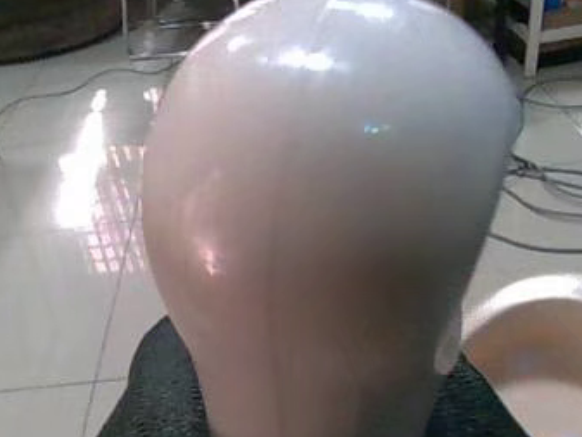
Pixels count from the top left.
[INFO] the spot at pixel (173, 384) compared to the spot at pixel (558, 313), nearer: the spot at pixel (173, 384)
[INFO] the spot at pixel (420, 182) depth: 2.8 inches
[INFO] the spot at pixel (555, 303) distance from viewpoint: 21.5 inches
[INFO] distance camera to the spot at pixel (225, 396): 2.3 inches
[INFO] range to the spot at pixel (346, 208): 2.7 inches
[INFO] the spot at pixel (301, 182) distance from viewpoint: 2.7 inches
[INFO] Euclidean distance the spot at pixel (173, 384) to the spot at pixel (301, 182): 0.9 inches
